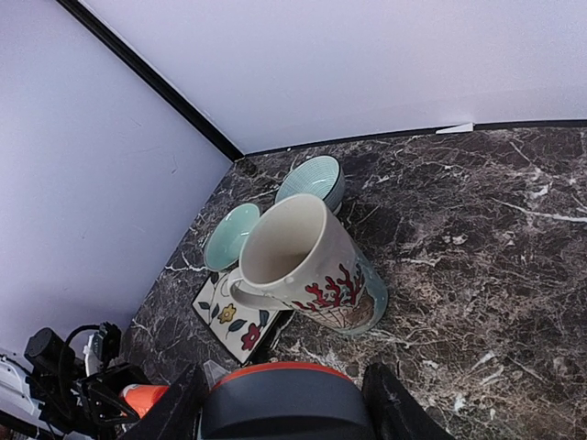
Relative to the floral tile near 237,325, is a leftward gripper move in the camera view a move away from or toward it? toward
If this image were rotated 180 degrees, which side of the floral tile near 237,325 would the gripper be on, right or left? left
